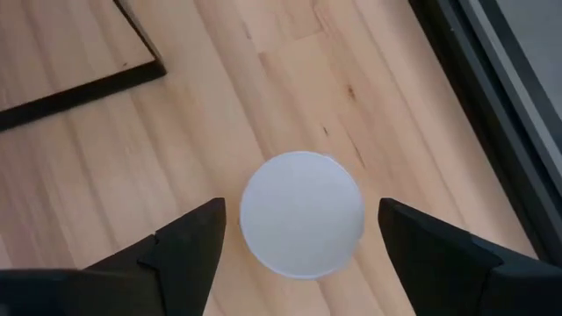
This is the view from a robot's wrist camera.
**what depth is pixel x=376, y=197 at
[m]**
0.173 meters, roughly.

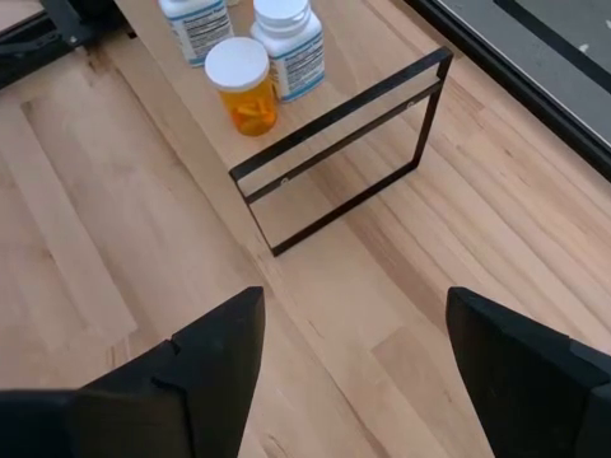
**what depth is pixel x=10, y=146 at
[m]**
0.553 meters, roughly.

